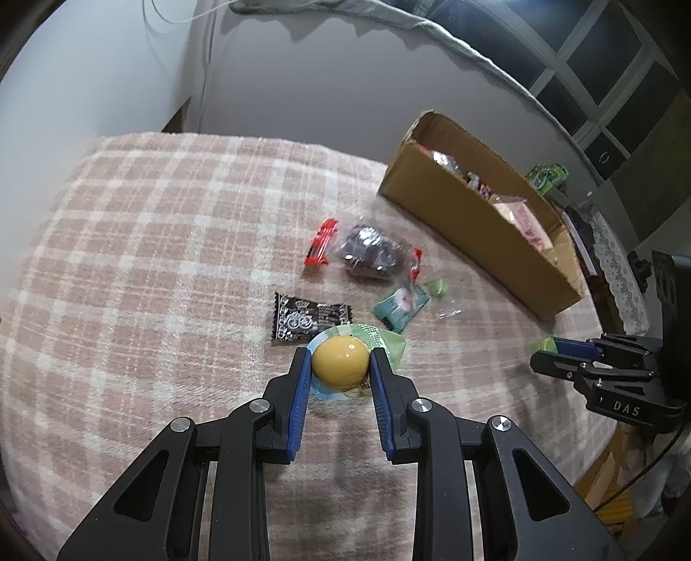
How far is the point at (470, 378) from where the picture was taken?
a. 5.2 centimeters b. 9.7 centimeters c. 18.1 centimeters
c
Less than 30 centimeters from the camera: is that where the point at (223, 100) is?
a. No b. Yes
a
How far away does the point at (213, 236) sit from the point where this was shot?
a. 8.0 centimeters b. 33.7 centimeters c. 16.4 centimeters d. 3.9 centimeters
c
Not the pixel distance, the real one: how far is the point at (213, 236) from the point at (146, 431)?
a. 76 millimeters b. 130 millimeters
b
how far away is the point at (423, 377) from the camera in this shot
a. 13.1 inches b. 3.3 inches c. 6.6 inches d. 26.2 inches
c
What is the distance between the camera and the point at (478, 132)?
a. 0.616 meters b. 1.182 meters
a
